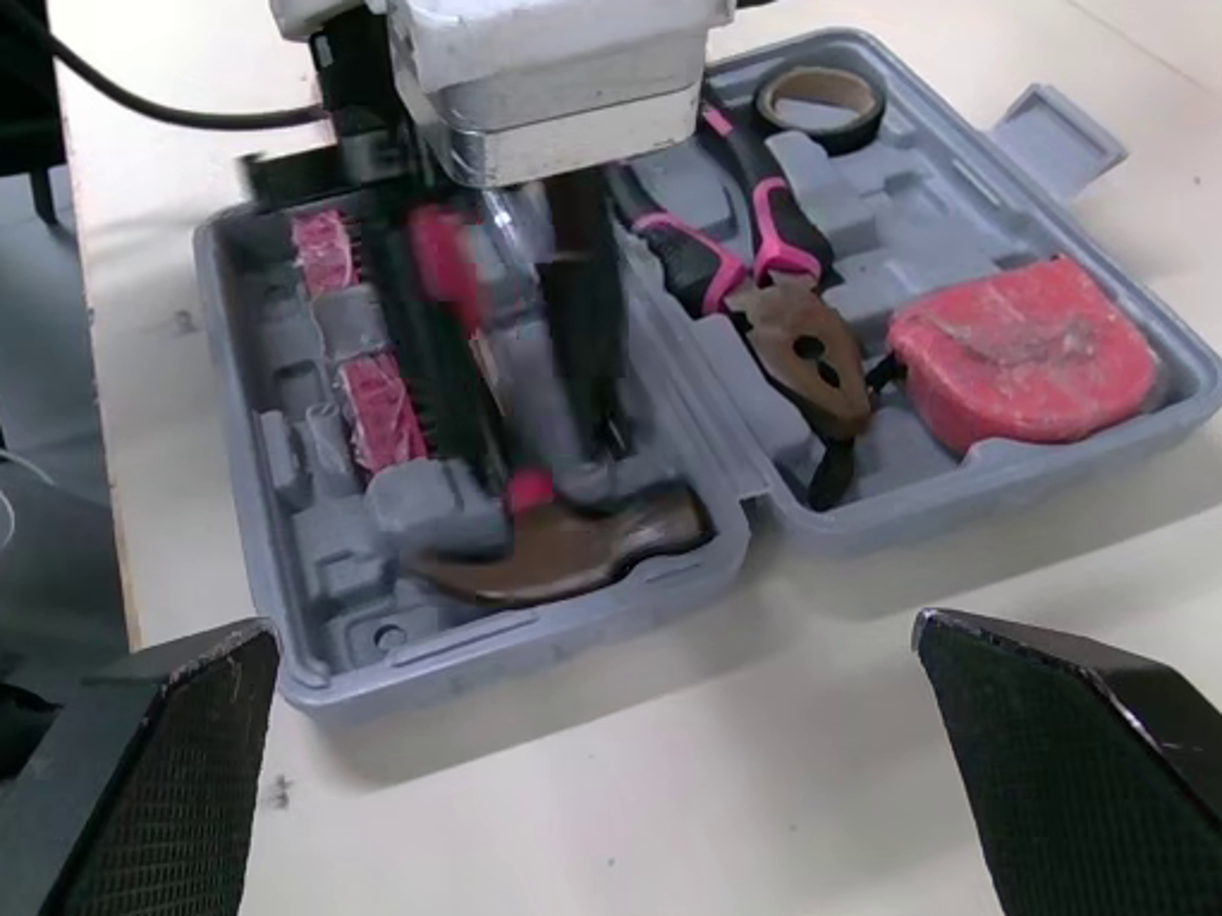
### Determine the physical width of the red tape measure.
2.4 in or so.

### Please compare the tape roll and the red tape measure and say which is nearer to the camera.
That's the red tape measure.

### distance from camera to the pliers?
Roughly 10.4 in.

### Compute the norm of the vector from the pliers to the tape roll.
It comes to 5.3 in.

